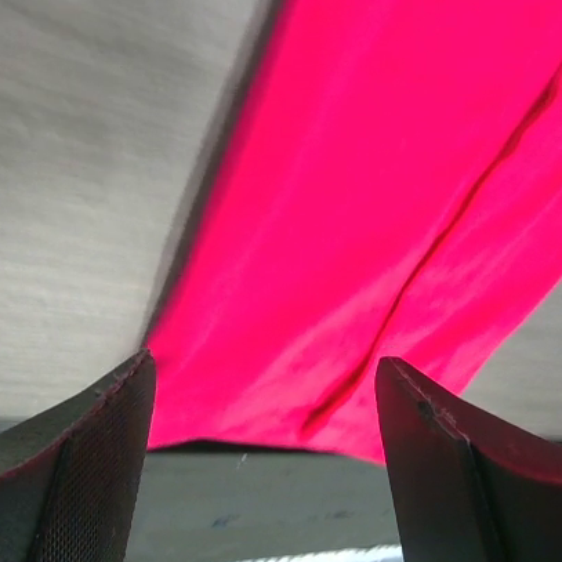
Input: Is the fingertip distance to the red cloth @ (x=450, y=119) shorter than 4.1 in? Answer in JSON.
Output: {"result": false}
